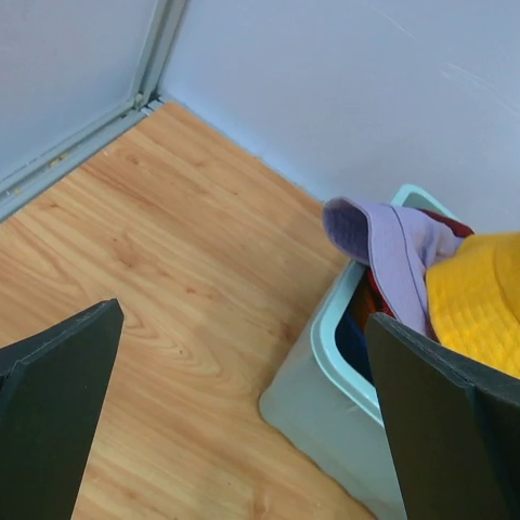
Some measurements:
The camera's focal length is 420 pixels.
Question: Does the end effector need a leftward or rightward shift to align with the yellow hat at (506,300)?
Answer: right

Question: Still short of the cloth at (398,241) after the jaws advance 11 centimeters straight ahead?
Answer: yes

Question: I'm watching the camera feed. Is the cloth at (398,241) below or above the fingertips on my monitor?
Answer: above

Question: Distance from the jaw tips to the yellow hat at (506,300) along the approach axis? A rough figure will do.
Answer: 8 centimeters

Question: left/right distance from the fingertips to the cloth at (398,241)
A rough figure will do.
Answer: right 11 centimeters

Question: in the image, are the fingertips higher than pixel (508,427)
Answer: yes

